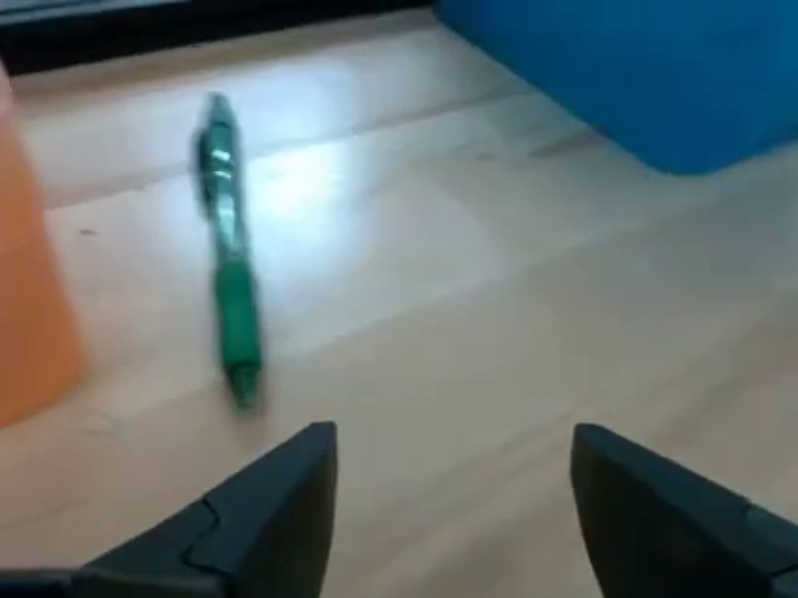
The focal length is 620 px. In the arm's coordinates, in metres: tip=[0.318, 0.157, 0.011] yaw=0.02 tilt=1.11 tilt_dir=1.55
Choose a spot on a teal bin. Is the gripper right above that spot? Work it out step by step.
Teal bin: at (703, 79)
Where the gripper would land: (450, 525)
Offset right in the picture ≈ 0.084 m
Offset up in the picture ≈ 0.134 m
Picture right, in the arm's axes = (cos(yaw), sin(yaw)) = (cos(0.02), sin(0.02)) = (1.000, 0.020)
Picture up, in the arm's axes = (-sin(yaw), cos(yaw)) = (-0.020, 1.000)
Move = offset right × picture right + offset up × picture up = 0.084 × (1.000, 0.020) + 0.134 × (-0.020, 1.000) = (0.081, 0.136) m
New position = tip + move = (0.318, 0.157) + (0.081, 0.136) = (0.399, 0.293) m
Distance to move = √(0.081² + 0.136²) = 0.158 m
Lined up (within 0.02 m)? 0.158 ≥ 0.02, so no
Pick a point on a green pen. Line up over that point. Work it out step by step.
Green pen: at (218, 145)
Where the gripper would land: (450, 525)
Offset right in the picture ≈ -0.071 m
Offset up in the picture ≈ 0.122 m
Picture right, in the arm's axes = (cos(yaw), sin(yaw)) = (cos(0.02), sin(0.02)) = (1.000, 0.020)
Picture up, in the arm's axes = (-sin(yaw), cos(yaw)) = (-0.020, 1.000)
Move = offset right × picture right + offset up × picture up = -0.071 × (1.000, 0.020) + 0.122 × (-0.020, 1.000) = (-0.073, 0.121) m
New position = tip + move = (0.318, 0.157) + (-0.073, 0.121) = (0.245, 0.278) m
Distance to move = √((-0.073)² + 0.121²) = 0.141 m
Lined up already (within 0.02 m)? 0.141 ≥ 0.02, so no
